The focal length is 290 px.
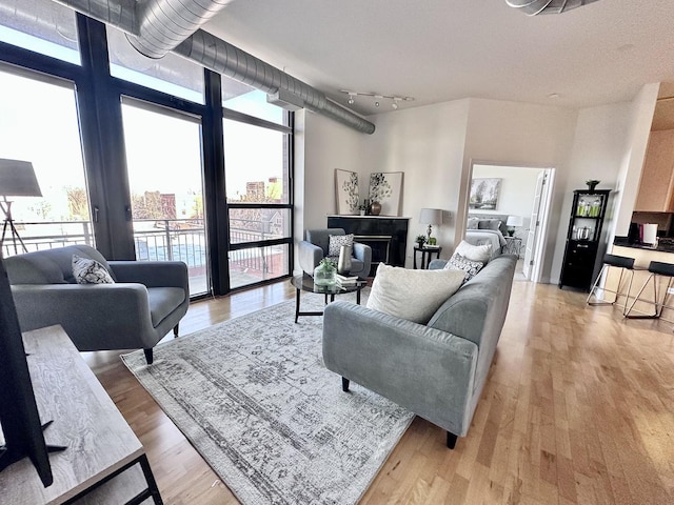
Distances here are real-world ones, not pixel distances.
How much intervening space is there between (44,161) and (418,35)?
3468 millimetres

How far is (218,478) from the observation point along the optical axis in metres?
1.32

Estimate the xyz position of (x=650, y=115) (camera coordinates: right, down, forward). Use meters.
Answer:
(3.84, -1.68, 3.49)

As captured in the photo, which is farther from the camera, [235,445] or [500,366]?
[500,366]

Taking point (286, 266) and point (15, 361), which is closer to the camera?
point (15, 361)

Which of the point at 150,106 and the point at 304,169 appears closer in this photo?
the point at 150,106

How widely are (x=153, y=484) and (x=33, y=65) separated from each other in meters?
3.06

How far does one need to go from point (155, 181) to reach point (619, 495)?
4.15m

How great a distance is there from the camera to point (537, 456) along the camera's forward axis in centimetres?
149

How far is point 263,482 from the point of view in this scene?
1298mm

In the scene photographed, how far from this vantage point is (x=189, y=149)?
10.9ft

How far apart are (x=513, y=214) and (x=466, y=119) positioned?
417 centimetres

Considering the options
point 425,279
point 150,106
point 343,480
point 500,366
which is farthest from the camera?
point 150,106

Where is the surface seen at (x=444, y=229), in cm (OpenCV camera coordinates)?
(181, -38, 477)

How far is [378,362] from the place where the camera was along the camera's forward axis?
63.2 inches

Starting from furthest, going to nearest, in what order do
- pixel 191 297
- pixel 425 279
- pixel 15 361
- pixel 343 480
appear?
pixel 191 297 > pixel 425 279 > pixel 343 480 > pixel 15 361

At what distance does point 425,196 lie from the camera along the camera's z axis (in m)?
4.96

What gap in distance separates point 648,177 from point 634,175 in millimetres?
968

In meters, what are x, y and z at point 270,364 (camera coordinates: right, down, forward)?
(-0.51, 0.86, 2.18)

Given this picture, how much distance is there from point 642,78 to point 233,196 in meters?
5.12

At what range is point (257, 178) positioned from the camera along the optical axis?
160 inches

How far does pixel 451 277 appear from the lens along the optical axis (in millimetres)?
1633

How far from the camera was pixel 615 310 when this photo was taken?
3664 mm
